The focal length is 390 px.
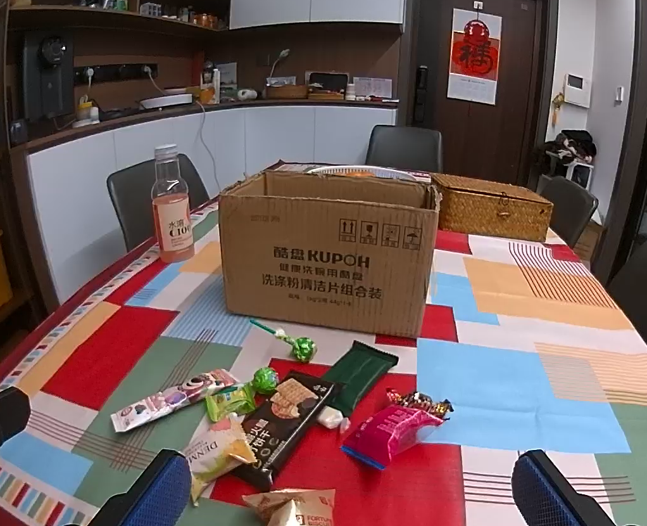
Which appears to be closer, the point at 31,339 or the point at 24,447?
the point at 24,447

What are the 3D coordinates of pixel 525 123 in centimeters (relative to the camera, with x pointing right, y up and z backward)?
(135.4, 103.0, -233.6)

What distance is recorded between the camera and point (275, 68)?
2369mm

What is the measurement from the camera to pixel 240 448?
252 mm

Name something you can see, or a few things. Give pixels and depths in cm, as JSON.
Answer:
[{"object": "dark green bar", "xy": [362, 371], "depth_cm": 36.2}, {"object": "magenta packet", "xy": [390, 428], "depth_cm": 26.5}, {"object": "open cardboard box", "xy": [326, 260], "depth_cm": 40.7}, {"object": "pink drink bottle", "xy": [172, 210], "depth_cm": 59.7}, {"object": "wicker box", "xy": [492, 210], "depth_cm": 75.0}, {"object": "pink-white bar", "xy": [175, 400], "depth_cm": 31.4}]

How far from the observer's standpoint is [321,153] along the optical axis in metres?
2.276

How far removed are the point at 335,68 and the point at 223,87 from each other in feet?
2.499

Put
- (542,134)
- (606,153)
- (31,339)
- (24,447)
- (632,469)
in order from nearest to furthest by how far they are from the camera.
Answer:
(632,469)
(24,447)
(31,339)
(606,153)
(542,134)

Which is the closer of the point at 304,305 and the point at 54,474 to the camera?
the point at 54,474

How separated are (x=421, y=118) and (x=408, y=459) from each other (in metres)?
2.581

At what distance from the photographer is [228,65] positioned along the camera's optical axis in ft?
7.889

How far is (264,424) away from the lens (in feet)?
0.953

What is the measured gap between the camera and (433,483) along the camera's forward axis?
0.252m

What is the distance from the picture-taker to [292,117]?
87.38 inches

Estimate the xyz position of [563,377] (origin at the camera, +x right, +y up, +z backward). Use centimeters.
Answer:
(26.8, -11.8, -36.2)

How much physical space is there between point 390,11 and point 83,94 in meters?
1.606

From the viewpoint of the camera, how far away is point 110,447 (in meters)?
0.277

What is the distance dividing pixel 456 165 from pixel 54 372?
2.668m
